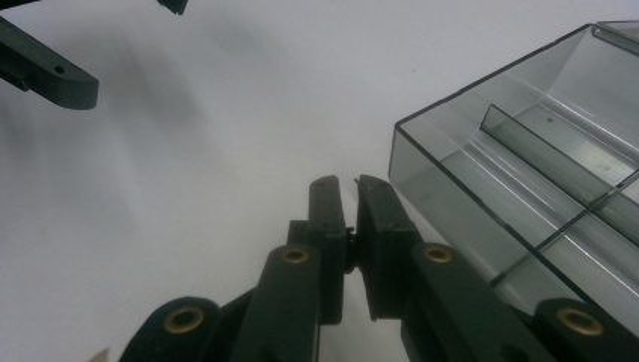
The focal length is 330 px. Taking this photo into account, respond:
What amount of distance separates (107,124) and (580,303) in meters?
0.24

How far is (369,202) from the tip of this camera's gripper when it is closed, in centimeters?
3.0

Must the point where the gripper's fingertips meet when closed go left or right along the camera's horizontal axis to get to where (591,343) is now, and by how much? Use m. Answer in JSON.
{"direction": "right", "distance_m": 0.032}

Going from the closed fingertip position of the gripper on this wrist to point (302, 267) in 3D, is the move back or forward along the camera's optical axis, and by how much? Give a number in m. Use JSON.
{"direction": "back", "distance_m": 0.048}

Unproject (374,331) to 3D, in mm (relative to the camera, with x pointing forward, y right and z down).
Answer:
(127, 22, 58)

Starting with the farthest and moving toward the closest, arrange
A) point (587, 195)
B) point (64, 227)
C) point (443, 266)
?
1. point (64, 227)
2. point (587, 195)
3. point (443, 266)

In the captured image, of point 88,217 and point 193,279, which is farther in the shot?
point 88,217

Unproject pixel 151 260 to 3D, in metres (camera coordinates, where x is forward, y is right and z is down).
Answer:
(0.149, -0.076, 0.036)

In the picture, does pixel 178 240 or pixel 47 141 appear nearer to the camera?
pixel 178 240

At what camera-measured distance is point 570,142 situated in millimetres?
172

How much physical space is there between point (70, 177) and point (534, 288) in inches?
8.73

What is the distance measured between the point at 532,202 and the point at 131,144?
0.708 ft

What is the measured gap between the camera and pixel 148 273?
145mm

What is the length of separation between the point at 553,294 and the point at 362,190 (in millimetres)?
65

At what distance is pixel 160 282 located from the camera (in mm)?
142

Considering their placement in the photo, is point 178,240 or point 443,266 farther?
point 178,240

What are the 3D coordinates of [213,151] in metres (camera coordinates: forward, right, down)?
(0.185, -0.060, -0.016)

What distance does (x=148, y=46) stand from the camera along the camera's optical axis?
0.823ft

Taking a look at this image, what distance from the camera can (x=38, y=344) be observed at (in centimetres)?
13.0

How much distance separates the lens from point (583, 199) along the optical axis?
14.1 cm

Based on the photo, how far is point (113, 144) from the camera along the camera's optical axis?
19.2 cm

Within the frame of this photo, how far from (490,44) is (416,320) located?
228 mm

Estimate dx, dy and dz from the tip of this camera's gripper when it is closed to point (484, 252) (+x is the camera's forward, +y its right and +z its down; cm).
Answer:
(0.5, 5.1, 1.9)

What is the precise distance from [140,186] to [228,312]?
138 millimetres

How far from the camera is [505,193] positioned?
15.6 centimetres

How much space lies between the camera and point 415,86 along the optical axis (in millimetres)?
207

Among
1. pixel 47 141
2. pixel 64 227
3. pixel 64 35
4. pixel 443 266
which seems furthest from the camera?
pixel 64 35
